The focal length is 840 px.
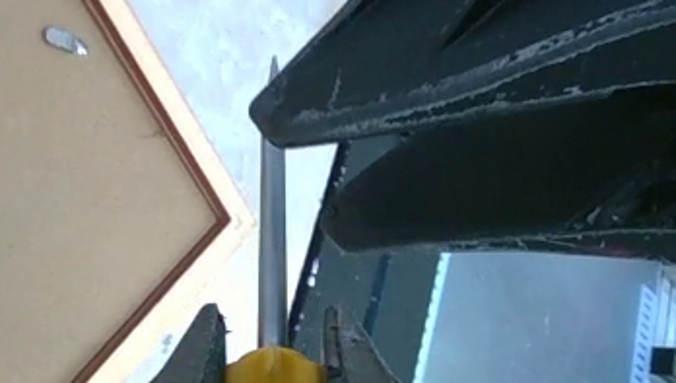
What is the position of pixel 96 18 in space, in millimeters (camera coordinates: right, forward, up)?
(-113, 385, 80)

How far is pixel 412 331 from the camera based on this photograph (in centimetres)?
56.5

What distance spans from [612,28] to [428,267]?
1.524 feet

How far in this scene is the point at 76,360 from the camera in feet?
1.195

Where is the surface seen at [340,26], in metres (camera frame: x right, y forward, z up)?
(0.000, 0.162, 0.031)

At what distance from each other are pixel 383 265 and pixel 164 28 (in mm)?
215

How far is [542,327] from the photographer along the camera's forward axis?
2.323 ft

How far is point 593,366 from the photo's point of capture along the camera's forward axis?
30.65 inches

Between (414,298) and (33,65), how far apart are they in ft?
1.009

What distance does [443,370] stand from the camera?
0.590m

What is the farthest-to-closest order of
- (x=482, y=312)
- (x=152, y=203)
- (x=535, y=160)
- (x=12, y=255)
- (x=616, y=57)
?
(x=482, y=312), (x=152, y=203), (x=12, y=255), (x=535, y=160), (x=616, y=57)

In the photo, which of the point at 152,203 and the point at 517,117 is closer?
the point at 517,117

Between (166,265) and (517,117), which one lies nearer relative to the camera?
(517,117)

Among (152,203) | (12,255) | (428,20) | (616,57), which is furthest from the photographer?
(152,203)

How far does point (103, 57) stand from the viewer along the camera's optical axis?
389 millimetres

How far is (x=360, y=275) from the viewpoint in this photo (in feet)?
1.753

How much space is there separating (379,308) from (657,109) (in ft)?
1.239

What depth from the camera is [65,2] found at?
1.229ft

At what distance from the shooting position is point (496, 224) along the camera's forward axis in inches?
6.89

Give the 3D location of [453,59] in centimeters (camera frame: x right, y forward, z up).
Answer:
(1.9, 14.6, 2.2)

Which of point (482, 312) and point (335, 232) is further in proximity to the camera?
point (482, 312)

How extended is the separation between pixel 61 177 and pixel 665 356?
73.5 cm
